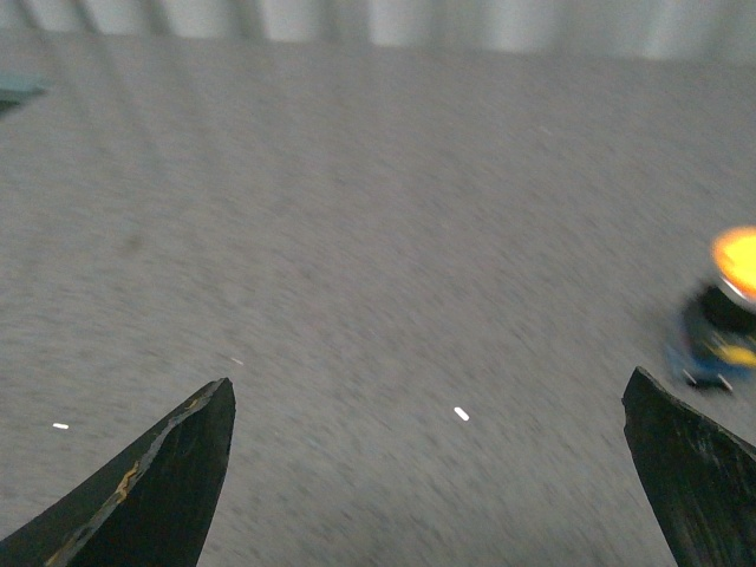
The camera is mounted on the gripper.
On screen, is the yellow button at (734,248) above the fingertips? yes
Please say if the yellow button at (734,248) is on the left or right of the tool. right
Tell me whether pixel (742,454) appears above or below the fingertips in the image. below
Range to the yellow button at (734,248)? 7.9 inches
